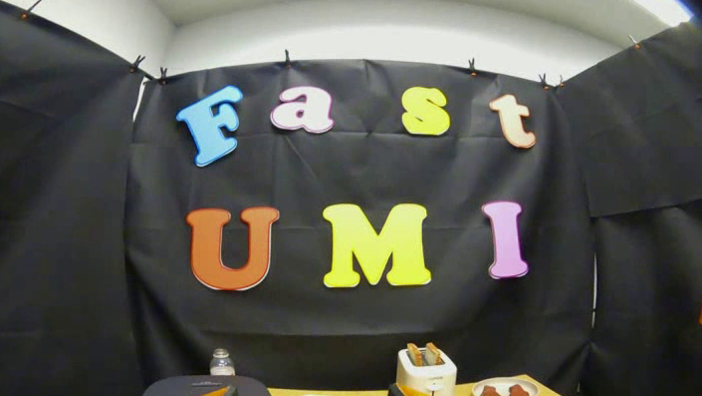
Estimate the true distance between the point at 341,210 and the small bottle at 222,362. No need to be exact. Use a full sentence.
Measured in 3D, the distance from the point at 341,210 to the small bottle at 222,362 is 64 cm.
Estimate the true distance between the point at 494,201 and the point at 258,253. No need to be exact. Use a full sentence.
Measured in 3D, the distance from the point at 494,201 to the point at 258,253 is 84 cm.
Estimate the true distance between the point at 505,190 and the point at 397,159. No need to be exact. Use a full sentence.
Measured in 3D, the distance from the point at 505,190 to the point at 397,159 is 42 cm.
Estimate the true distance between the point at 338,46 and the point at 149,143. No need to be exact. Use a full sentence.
Measured in 3D, the distance from the point at 338,46 to the point at 149,143 is 91 cm.
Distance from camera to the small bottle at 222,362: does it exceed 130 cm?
no
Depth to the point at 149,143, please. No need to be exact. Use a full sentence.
In this image, the depth of the point at 149,143 is roughly 102 cm.
